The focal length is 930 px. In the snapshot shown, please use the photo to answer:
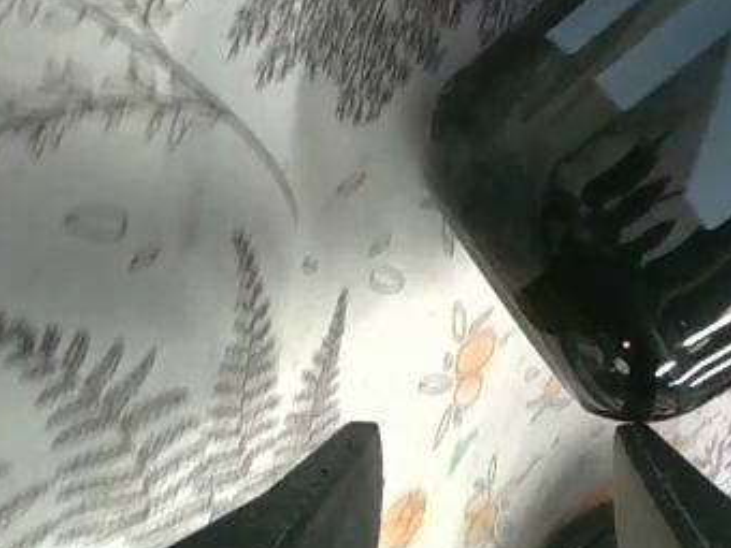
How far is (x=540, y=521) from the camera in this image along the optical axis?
0.878 feet

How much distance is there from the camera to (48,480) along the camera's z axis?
0.138m

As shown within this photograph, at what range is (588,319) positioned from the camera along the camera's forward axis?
12.2cm

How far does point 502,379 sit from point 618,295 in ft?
0.331

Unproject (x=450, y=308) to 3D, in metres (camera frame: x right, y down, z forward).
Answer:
(0.018, 0.007, 0.190)

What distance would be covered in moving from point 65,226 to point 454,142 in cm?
5.3

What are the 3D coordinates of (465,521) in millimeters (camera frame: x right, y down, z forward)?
(26, 63, 233)

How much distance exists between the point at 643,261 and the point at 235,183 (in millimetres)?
60

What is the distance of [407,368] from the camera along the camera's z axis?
18.8 cm

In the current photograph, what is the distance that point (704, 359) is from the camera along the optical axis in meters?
0.121

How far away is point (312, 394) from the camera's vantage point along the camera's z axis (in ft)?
0.560

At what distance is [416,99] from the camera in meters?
0.158

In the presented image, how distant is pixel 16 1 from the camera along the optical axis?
109 millimetres

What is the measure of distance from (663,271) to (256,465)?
0.278ft

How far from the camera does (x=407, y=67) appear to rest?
15.3cm

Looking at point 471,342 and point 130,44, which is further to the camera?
point 471,342

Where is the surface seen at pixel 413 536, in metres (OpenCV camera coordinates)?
(0.012, 0.062, 0.217)

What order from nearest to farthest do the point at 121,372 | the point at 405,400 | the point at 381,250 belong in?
the point at 121,372 → the point at 381,250 → the point at 405,400

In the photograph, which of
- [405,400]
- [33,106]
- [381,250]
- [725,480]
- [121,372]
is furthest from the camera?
[725,480]

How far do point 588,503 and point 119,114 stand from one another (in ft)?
0.697

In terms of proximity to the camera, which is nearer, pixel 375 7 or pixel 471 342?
pixel 375 7

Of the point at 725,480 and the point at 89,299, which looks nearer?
the point at 89,299

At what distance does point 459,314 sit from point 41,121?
9.9cm
